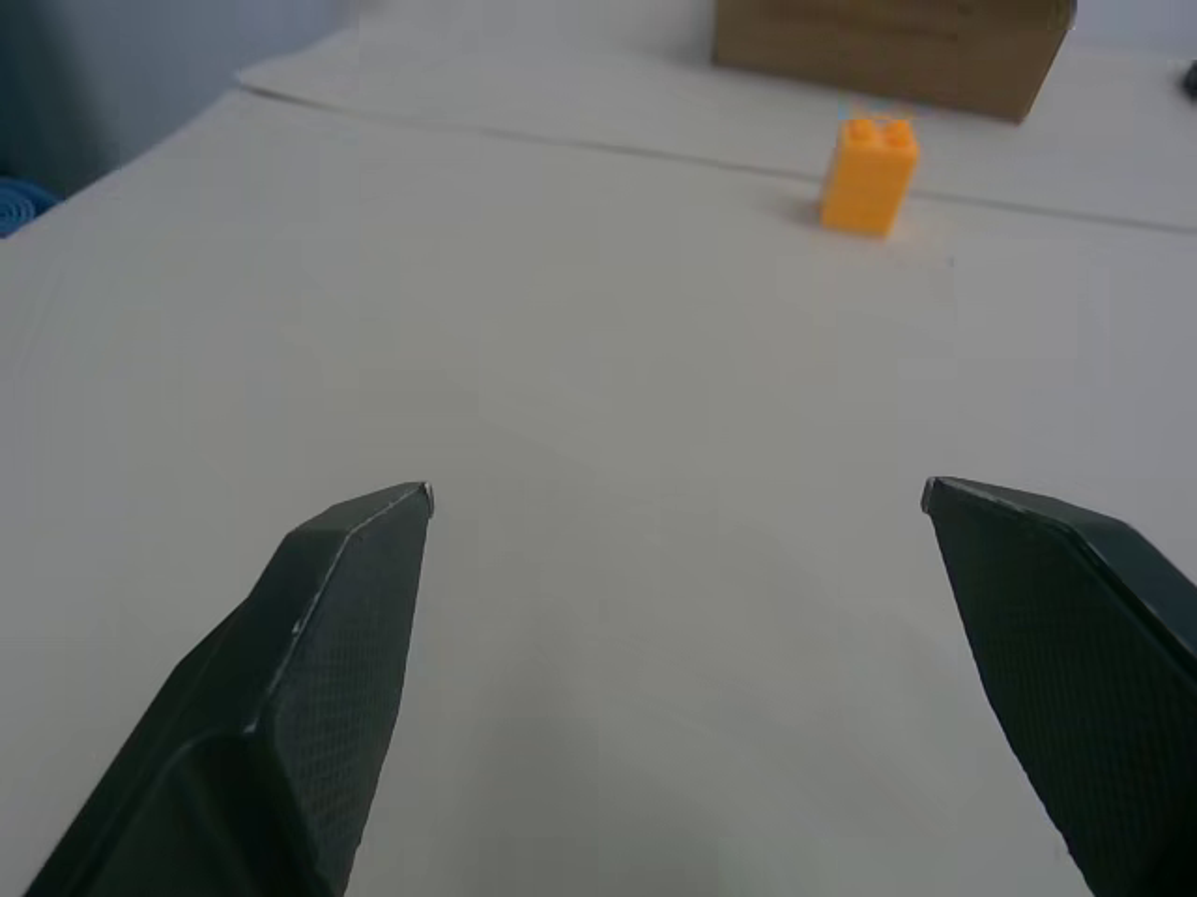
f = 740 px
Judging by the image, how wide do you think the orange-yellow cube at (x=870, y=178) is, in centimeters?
3.3
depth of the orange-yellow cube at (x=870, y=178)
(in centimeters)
30.6
